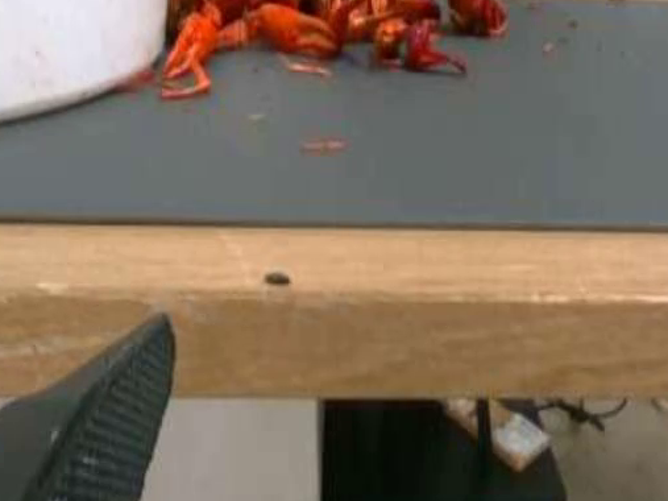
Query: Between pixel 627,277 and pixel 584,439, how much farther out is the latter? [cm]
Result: 118.8 centimetres.
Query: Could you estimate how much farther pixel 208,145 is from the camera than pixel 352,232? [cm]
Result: 4.8 centimetres.
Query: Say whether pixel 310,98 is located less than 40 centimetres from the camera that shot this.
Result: Yes.
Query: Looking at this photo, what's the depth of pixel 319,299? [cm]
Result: 14.2 centimetres.
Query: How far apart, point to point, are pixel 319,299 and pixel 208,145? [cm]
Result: 8.8 centimetres.
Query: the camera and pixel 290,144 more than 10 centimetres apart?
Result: Yes.
